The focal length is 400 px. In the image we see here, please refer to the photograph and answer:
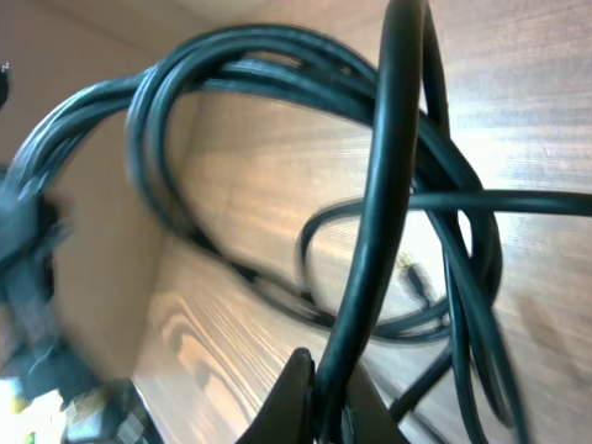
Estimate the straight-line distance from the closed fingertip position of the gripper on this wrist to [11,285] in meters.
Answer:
0.13

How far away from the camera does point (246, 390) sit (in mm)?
536

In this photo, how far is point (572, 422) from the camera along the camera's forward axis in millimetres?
237

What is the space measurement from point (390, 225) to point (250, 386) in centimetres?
51.9

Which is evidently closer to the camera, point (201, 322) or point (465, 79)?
point (465, 79)

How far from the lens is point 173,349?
748 millimetres

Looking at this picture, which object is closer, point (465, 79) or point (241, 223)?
point (465, 79)

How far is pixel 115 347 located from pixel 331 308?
0.62 metres

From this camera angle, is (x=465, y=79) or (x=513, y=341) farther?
(x=465, y=79)

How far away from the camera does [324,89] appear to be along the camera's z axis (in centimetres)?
9.3

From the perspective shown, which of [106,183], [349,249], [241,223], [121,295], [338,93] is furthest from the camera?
[121,295]

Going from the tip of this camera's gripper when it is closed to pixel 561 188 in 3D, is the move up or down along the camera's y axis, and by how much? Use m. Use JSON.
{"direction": "up", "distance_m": 0.059}

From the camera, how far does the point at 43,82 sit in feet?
2.37

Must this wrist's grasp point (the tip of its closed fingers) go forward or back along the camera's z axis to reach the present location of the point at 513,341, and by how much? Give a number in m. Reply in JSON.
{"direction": "forward", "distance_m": 0.180}

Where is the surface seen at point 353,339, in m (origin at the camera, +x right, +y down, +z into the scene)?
(0.010, 0.020, 0.068)

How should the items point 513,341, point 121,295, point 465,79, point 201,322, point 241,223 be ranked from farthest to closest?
point 121,295, point 201,322, point 241,223, point 465,79, point 513,341

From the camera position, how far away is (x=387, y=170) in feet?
0.19

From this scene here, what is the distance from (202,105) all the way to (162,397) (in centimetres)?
57.7

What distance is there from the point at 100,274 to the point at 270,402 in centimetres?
85.5

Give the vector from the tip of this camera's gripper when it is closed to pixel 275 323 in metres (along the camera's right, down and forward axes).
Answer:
(-0.032, 0.094, 0.415)

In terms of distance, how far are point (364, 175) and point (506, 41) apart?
180mm

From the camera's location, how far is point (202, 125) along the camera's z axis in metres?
0.83

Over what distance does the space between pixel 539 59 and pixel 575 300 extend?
18.4 centimetres

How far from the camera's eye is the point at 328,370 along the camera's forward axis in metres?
0.07

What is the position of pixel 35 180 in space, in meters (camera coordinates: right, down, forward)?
(-0.086, -0.014, 0.139)

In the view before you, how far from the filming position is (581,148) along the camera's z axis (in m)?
0.26

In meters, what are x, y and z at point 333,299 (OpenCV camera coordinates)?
(0.042, 0.083, 0.431)
